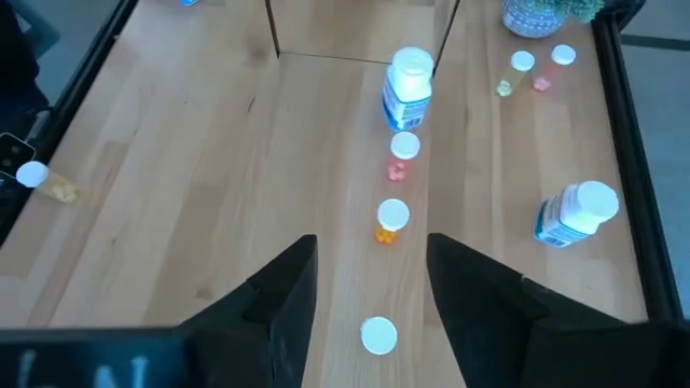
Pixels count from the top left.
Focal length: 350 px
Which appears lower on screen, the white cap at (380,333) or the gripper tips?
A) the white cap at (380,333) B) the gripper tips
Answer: A
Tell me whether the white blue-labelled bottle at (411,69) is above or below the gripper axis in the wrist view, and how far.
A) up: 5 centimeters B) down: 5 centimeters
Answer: A
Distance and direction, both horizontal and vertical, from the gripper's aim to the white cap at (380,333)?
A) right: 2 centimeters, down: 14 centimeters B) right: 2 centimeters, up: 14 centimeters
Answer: A
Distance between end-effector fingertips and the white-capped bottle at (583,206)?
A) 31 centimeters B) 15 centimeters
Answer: A
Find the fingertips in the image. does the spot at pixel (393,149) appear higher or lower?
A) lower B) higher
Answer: B
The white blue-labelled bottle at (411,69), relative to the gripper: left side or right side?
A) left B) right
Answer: B
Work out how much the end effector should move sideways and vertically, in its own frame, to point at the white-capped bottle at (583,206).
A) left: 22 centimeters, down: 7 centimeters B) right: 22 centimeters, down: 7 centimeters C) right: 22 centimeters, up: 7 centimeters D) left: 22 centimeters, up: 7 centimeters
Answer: B
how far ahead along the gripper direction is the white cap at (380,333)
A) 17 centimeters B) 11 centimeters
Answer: B
